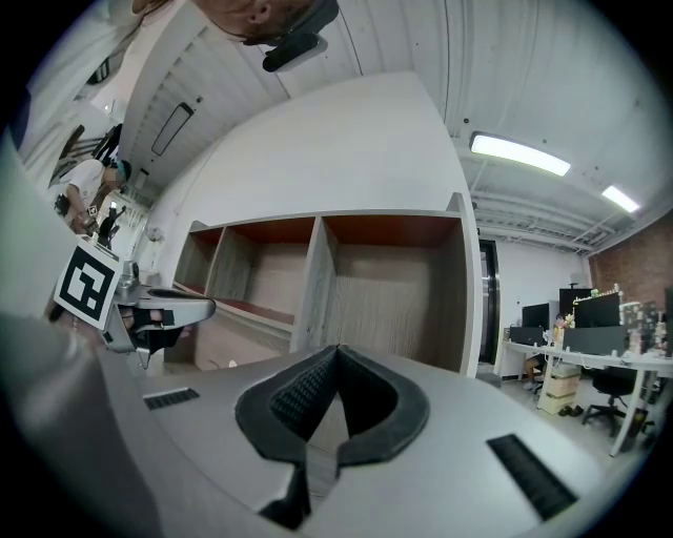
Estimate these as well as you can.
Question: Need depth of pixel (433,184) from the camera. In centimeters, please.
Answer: 38.1 cm

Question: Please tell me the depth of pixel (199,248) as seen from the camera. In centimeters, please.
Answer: 52.2 cm

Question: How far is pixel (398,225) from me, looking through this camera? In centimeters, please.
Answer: 27.0 cm

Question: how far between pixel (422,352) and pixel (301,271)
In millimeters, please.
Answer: 338 mm

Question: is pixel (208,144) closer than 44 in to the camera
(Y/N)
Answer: N

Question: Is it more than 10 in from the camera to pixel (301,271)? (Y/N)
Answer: Y

